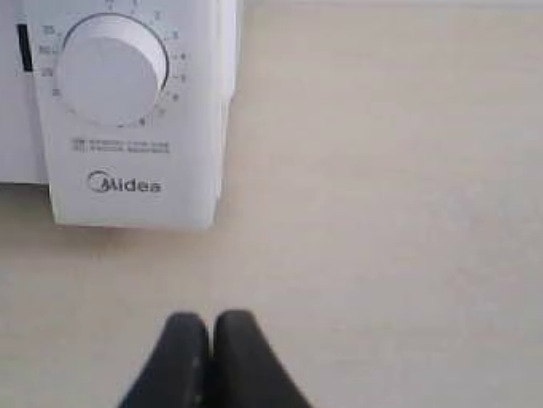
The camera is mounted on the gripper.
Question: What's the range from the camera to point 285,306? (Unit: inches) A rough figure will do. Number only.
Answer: 15

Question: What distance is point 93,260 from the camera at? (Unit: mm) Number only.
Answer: 394

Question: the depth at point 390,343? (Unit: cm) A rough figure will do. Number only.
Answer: 36

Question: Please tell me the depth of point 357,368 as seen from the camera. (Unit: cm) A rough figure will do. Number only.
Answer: 35

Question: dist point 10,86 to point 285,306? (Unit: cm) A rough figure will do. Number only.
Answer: 17

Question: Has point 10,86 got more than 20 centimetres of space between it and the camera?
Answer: Yes.

